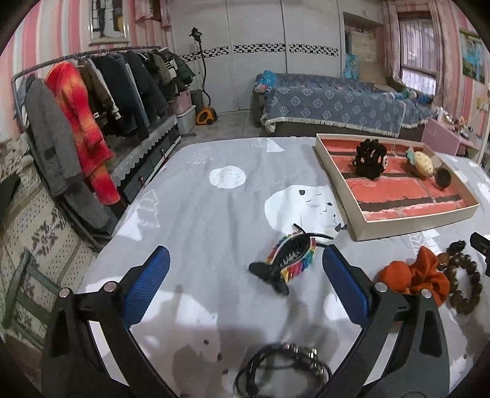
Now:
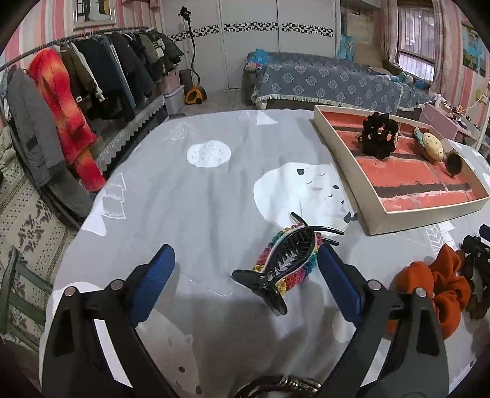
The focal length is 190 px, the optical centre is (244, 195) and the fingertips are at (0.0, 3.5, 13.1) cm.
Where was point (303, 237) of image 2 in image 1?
[302, 240]
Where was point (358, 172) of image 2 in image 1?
[348, 192]
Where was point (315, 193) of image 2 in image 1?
[313, 209]
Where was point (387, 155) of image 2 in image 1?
[378, 175]
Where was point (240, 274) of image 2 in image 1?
[255, 266]
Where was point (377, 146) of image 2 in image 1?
[369, 168]
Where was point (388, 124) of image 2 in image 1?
[377, 149]
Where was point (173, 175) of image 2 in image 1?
[198, 193]
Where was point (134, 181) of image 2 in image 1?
[165, 197]
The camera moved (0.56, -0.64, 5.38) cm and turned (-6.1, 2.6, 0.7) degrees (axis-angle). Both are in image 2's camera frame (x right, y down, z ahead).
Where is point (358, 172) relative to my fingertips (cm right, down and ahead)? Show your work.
Match in image 1: (348, 192)
Lens distortion: too large to triangulate
Depth by eye ≈ 16.7 cm
Right of the camera ≈ 11.6 cm
Down from the camera ≈ -2.3 cm
From the fingertips = (right, down, depth) - fingertips = (11.6, -2.3, 16.7) - (0.0, 3.5, 13.1) = (11.6, -5.8, 3.6) cm
Between the fingers? no
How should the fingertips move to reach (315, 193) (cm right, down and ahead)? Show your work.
Match in image 1: (313, 209)
Lens distortion: small
With the camera's turn undone = (313, 209) rotated by (6.1, -2.6, -0.7) degrees = (303, 188)
Shift in x = 303 - 315 = -12 px
Pixels from centre = 303 - 244 = 59 px
Depth = (focal length * move right - pixels from centre * move ahead) / shift = (190 * 0.56 - 59 * 5.38) / (-12) = (106.4 - 317.42) / (-12) = -211.02 / (-12) = 17.6 cm
Right of the camera ≈ 6.9 cm
Down from the camera ≈ -0.2 cm
From the fingertips = (right, down, depth) - fingertips = (6.9, -0.2, 17.6) - (0.0, 3.5, 13.1) = (6.9, -3.7, 4.5) cm
Between the fingers? no
